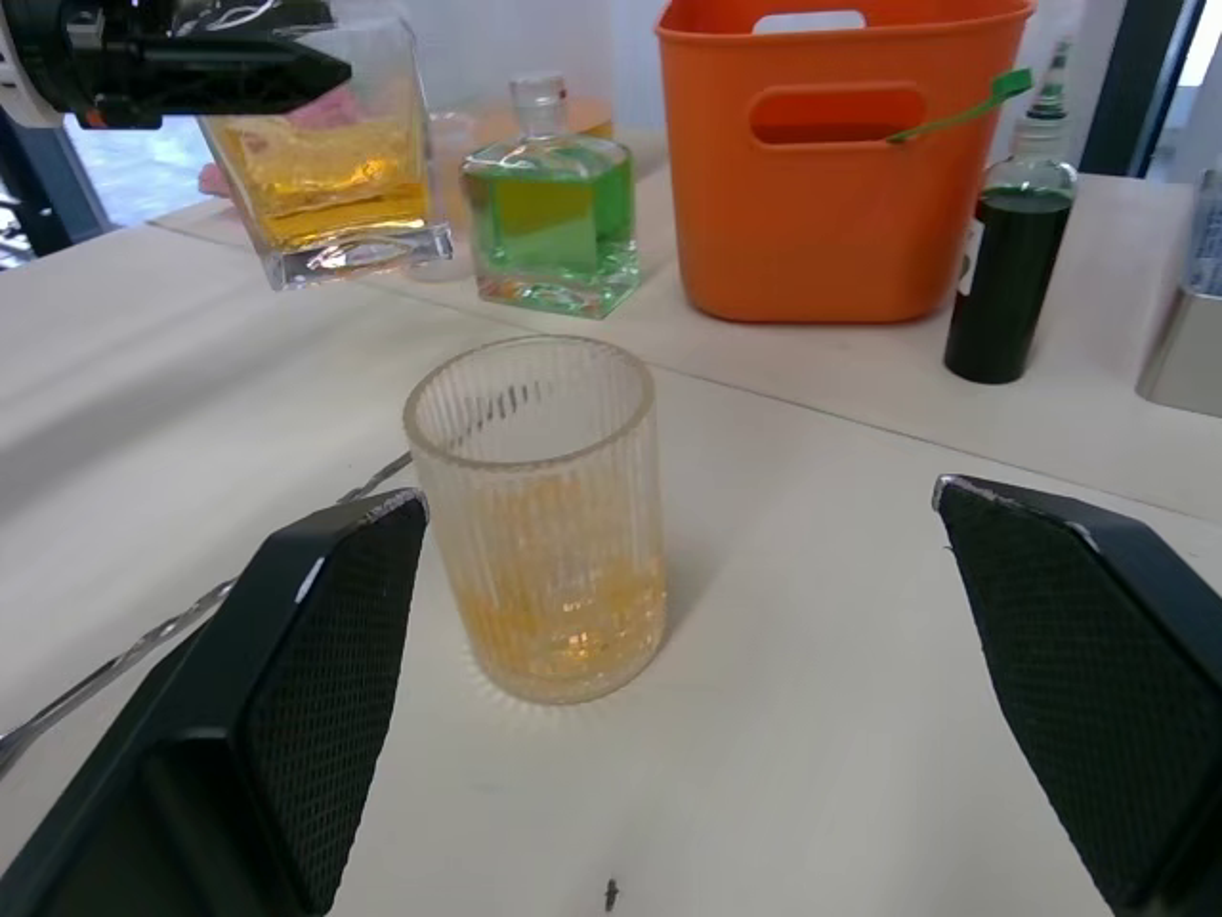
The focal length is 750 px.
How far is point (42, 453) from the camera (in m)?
0.360
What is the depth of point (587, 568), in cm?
19.8
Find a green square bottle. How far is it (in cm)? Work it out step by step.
Pixel: (556, 213)
Edge pixels: (540, 80), (557, 312)
Size in pixels = √((557 - 540)² + (312 - 80)²) = 233 px
Real size ≈ 12.5 cm
Depth = focal length × real size / size in pixels = 750 × 12.5 / 233 = 40.2 cm
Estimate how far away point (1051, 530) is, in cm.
7.7
